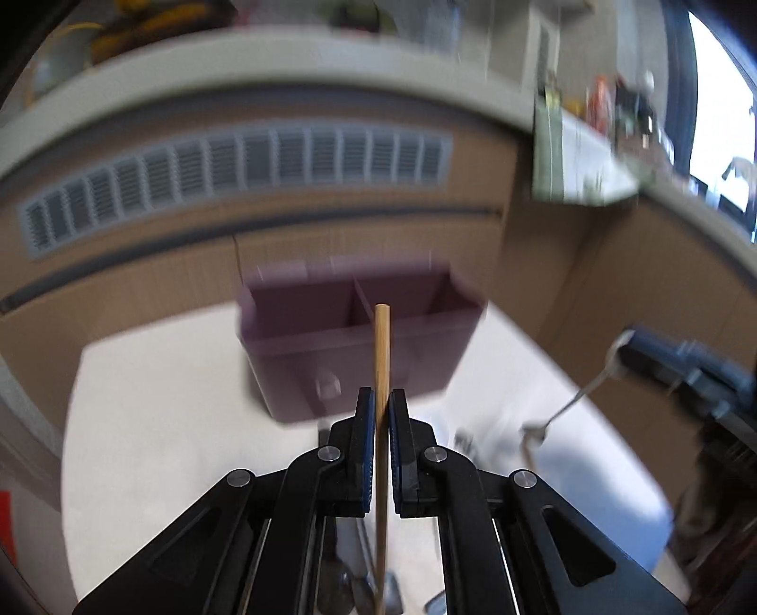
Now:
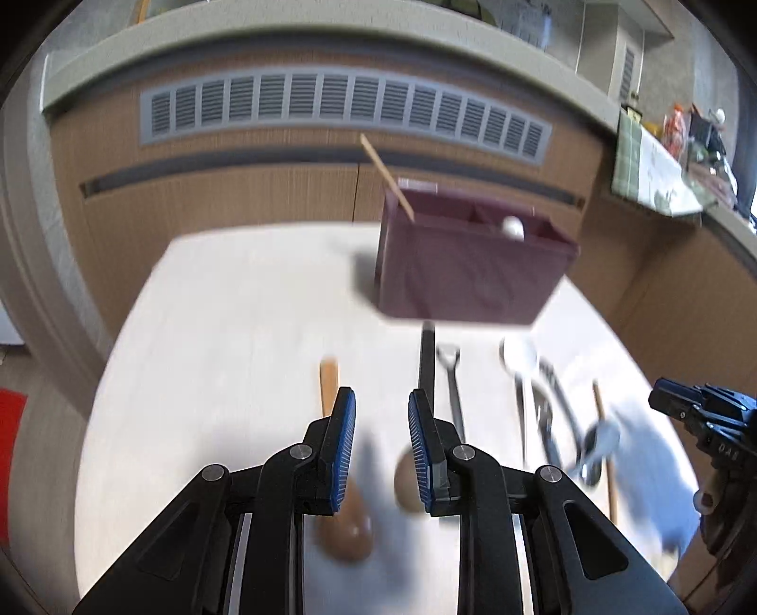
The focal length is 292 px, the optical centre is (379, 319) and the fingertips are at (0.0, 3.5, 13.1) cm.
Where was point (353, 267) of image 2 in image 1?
[243, 365]
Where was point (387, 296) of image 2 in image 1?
[273, 405]
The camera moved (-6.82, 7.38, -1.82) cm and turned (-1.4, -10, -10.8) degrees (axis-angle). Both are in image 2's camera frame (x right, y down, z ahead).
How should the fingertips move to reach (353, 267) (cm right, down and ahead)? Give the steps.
Same point in image 1: (243, 365)
Lens distortion: small
Corrected for the turn = (243, 365) rotated by (1.4, 10, 10.8) degrees = (296, 335)
Parallax in y = 335 - 267 = 68 px
Pixels from centre = 335 - 319 = 16 px
Depth = (focal length · move down - pixels from centre · move ahead) / parallax = (292 · 7.38 - 16 · (-1.82)) / 68 = (2154.96 - (-29.12)) / 68 = 2184.08 / 68 = 32.1 cm
Right of the camera = (x - centre x) · depth / focal length = (353 - 379) · 32.1 / 292 = -2.9 cm
Down from the camera = (y - centre y) · depth / focal length = (267 - 319) · 32.1 / 292 = -5.7 cm
Offset = (right, down, depth) - fingertips = (-2.9, -5.7, 32.1) - (0.0, 3.5, 13.1) = (-2.9, -9.2, 19.0) cm
Between the fingers? no
